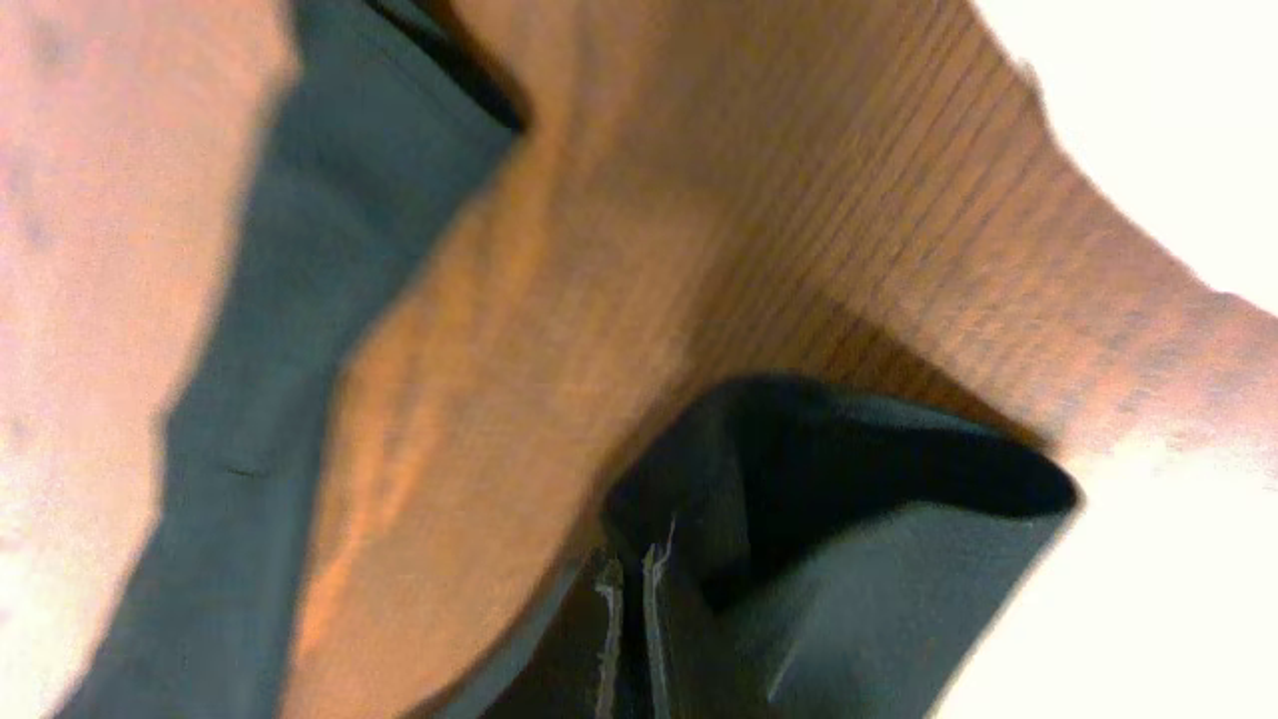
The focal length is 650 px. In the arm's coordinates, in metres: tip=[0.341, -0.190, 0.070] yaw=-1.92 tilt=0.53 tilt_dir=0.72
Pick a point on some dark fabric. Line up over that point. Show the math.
Dark fabric: pixel (384, 148)
Spot straight below the gripper: (775, 444)
Error right in the image ≈ -0.131 m
Error up in the image ≈ 0.078 m
Image right, in the arm's axes = (cos(yaw), sin(yaw)) = (cos(-1.92), sin(-1.92)) = (-0.342, -0.940)
Image up, in the arm's axes = (-sin(yaw), cos(yaw)) = (0.940, -0.342)
Move = error right × image right + error up × image up = -0.131 × (-0.342, -0.940) + 0.078 × (0.940, -0.342) = (0.118, 0.096) m
Goal = tip + move = (0.341, -0.190) + (0.118, 0.096) = (0.459, -0.094) m
Length of the move = √(0.118² + 0.096²) = 0.152 m
Lined up already (within 0.02 m)? 0.152 ≥ 0.02, so no
